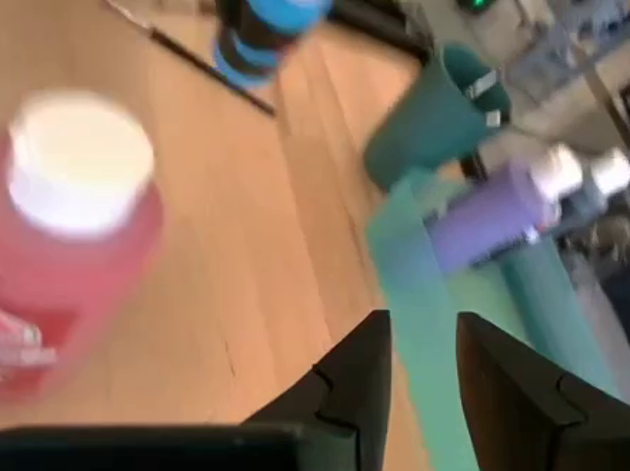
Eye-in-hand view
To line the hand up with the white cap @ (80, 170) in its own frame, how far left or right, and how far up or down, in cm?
It's 7.9 centimetres left and 3.6 centimetres up.
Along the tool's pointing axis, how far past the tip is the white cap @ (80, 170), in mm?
8 millimetres or so.
